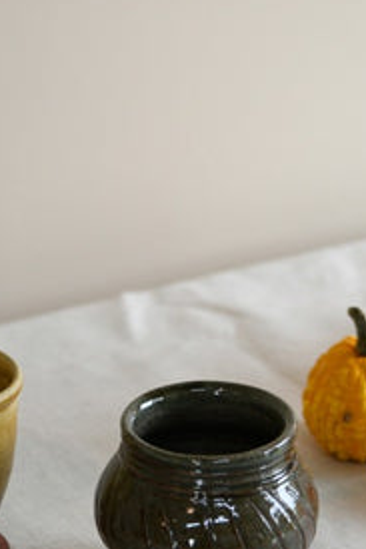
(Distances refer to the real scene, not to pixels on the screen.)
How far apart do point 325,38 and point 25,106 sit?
0.31 meters

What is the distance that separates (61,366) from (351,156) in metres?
0.47

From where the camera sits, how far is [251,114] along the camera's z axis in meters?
1.30

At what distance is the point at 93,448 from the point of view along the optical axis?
91 cm

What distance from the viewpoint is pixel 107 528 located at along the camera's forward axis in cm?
71

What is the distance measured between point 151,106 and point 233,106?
0.09 metres

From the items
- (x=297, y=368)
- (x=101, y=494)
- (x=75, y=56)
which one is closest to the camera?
(x=101, y=494)

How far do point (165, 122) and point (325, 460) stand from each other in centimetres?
46

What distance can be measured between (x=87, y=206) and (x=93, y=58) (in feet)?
0.45

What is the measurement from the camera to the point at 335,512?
2.72 feet

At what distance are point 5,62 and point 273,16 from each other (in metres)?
0.26

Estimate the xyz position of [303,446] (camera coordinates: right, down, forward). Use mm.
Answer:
(79, 114, 909)

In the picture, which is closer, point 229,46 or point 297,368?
point 297,368

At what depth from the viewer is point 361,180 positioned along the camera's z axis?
4.56ft

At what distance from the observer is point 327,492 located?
0.85m

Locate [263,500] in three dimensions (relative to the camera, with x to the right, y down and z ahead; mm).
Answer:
(40, 113, 689)

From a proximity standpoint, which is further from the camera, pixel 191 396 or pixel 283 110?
pixel 283 110

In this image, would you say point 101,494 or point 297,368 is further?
point 297,368

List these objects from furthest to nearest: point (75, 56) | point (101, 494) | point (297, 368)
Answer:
point (75, 56), point (297, 368), point (101, 494)

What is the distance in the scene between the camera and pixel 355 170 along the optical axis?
1.38 m

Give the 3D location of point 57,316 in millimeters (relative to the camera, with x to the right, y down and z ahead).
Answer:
(-100, 33, 1096)

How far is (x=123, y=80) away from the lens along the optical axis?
1221 mm

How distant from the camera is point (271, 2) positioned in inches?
49.8
